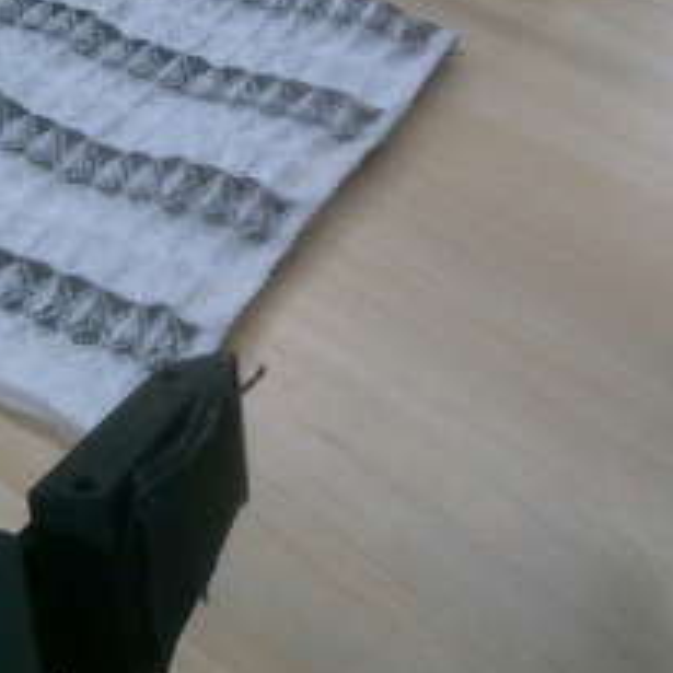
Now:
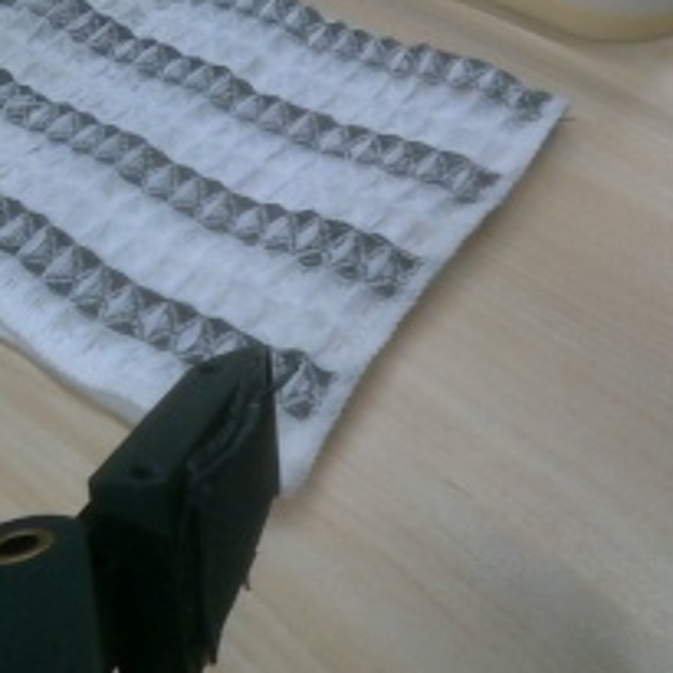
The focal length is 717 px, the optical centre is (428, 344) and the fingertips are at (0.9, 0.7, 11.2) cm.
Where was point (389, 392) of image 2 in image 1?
[263, 344]
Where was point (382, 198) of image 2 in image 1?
[255, 140]
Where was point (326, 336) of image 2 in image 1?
[192, 287]
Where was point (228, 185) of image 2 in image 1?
[90, 135]
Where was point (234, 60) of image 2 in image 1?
[100, 3]
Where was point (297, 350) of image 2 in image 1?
[160, 304]
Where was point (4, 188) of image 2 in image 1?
out of view
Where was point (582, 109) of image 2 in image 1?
[474, 42]
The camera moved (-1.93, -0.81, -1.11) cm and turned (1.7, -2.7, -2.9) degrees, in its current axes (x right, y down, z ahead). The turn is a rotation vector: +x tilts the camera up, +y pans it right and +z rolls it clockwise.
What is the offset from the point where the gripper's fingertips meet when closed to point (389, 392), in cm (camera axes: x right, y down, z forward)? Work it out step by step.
In image 1: (263, 344)
Lens distortion: small
With the camera's turn undone = (263, 344) rotated by (-1.7, 2.7, 2.9) degrees = (298, 358)
Parallax in x = 298 - 389 = -91 px
Pixels from centre = 298 - 428 = -130 px
Depth = (focal length × move right - pixels from centre × move ahead) / parallax = (717 × (-1.93) - (-130) × (-1.11)) / (-91) = (-1383.81 - 144.3) / (-91) = -1528.11 / (-91) = 16.8 cm
Right of the camera = (x - centre x) × depth / focal length = (389 - 428) × 16.8 / 717 = -0.9 cm
Down from the camera = (y - centre y) × depth / focal length = (392 - 344) × 16.8 / 717 = 1.1 cm
Offset = (right, down, depth) - fingertips = (-0.9, 1.1, 16.8) - (0.9, 0.7, 11.2) = (-1.8, 0.4, 5.6) cm
Would the fingertips close on that exact spot? no
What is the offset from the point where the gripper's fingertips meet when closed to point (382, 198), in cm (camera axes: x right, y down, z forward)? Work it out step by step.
In image 1: (255, 140)
Lens distortion: small
With the camera's turn undone = (255, 140) rotated by (-1.7, 2.7, 2.9) degrees = (301, 157)
Parallax in x = 301 - 382 = -81 px
Pixels from centre = 301 - 428 = -127 px
Depth = (focal length × move right - pixels from centre × move ahead) / parallax = (717 × (-1.93) - (-127) × (-1.11)) / (-81) = (-1383.81 - 140.97) / (-81) = -1524.78 / (-81) = 18.8 cm
Right of the camera = (x - centre x) × depth / focal length = (382 - 428) × 18.8 / 717 = -1.2 cm
Down from the camera = (y - centre y) × depth / focal length = (198 - 344) × 18.8 / 717 = -3.8 cm
Offset = (right, down, depth) - fingertips = (-1.2, -3.8, 18.8) - (0.9, 0.7, 11.2) = (-2.1, -4.5, 7.6) cm
Would the fingertips close on that exact spot? no
